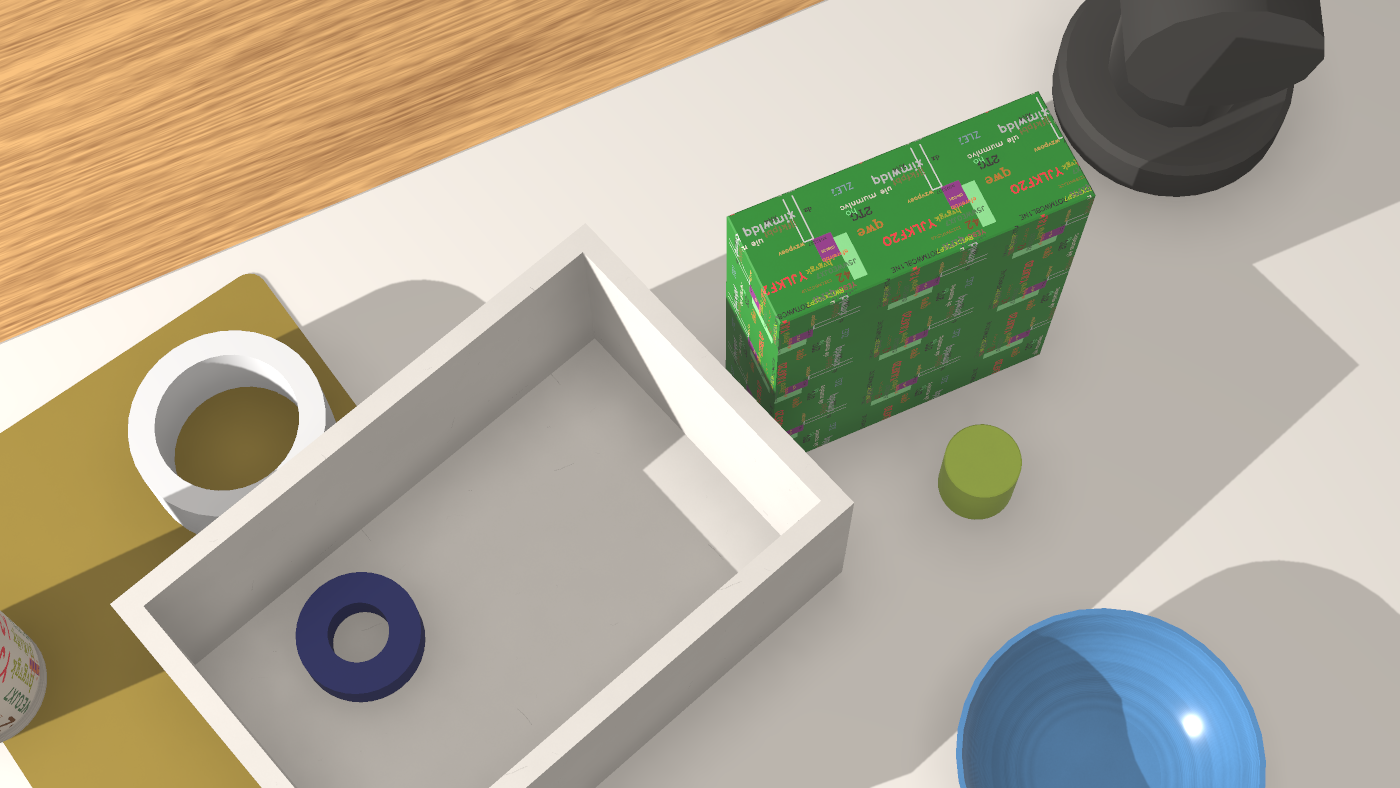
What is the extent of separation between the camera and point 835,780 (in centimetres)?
120.0

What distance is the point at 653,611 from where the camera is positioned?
1.228 metres

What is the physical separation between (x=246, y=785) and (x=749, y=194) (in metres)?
0.427

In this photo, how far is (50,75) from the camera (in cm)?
233.9

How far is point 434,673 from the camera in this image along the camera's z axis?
3.993 feet

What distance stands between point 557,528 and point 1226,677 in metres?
0.357

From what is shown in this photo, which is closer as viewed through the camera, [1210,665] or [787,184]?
[1210,665]

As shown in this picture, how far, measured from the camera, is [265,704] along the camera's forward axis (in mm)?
1212

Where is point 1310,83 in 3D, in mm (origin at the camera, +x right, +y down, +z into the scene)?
(352, -179, 1339)

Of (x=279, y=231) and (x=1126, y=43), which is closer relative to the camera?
(x=1126, y=43)

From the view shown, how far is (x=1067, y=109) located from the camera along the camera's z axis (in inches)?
51.29

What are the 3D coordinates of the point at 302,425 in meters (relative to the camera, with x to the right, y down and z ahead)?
(-0.209, 0.017, 1.218)

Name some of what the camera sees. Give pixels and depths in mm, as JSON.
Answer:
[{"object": "cylinder", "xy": [979, 471], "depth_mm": 1216}, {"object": "box", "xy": [904, 272], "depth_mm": 1076}]

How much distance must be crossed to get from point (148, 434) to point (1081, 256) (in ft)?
1.705

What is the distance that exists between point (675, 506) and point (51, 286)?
119.5cm

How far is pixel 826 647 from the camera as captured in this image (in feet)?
4.017

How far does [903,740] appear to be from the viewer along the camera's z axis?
3.959ft
